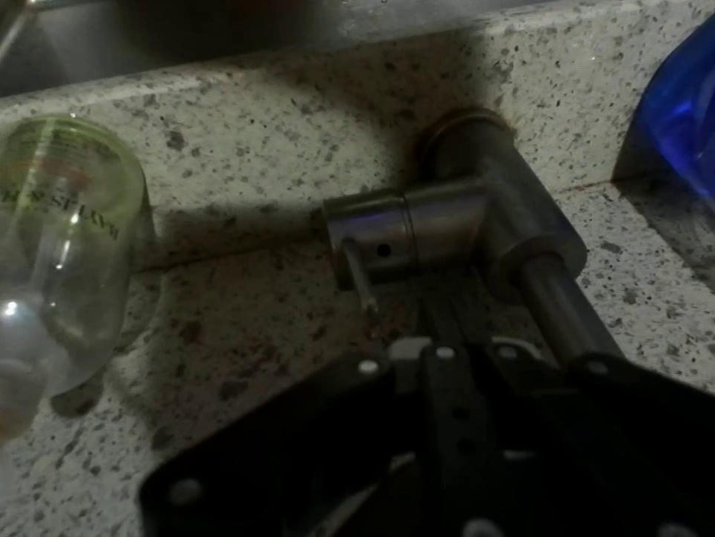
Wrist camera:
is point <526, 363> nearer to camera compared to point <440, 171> yes
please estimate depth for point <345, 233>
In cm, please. 26.3
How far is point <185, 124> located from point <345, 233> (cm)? 10.5
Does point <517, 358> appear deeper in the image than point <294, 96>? no
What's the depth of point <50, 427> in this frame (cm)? 27.3
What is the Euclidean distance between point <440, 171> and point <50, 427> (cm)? 24.5
